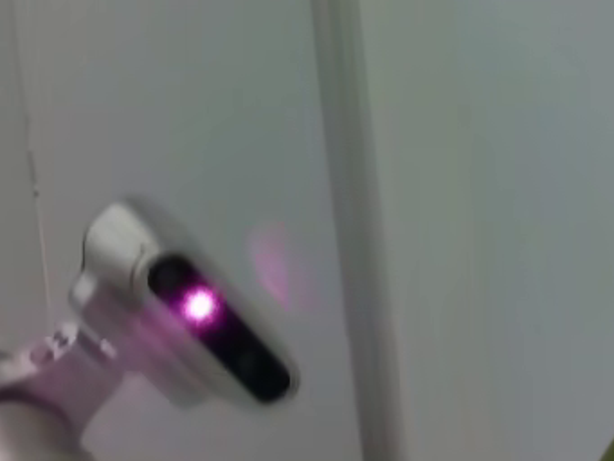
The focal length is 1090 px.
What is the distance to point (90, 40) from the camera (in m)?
1.440

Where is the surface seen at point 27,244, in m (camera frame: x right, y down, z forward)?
(-0.359, 0.017, 1.464)

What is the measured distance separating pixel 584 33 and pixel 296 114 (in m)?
0.770

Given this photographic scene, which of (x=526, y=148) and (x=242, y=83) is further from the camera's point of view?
(x=242, y=83)

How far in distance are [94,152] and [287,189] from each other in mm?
253

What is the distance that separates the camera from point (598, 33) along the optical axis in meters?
0.664

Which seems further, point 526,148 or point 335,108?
point 335,108

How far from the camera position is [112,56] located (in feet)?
4.723

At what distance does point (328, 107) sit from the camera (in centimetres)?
143.5

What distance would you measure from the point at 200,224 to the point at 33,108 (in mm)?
259

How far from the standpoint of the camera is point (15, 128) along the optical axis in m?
1.454

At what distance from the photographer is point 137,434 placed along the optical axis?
1454 millimetres

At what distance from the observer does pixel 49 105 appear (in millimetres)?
1448

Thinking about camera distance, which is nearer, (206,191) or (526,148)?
(526,148)

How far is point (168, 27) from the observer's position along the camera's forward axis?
143.2cm

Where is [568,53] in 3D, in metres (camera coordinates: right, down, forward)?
(0.172, -0.118, 0.707)

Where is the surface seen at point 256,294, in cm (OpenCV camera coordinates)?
(-6.5, 8.4, 144.3)

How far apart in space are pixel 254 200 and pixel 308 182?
74 millimetres

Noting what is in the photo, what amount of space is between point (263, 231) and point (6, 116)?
36.1cm

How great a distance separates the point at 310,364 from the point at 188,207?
0.853 ft

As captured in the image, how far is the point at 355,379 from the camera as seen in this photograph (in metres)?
1.458
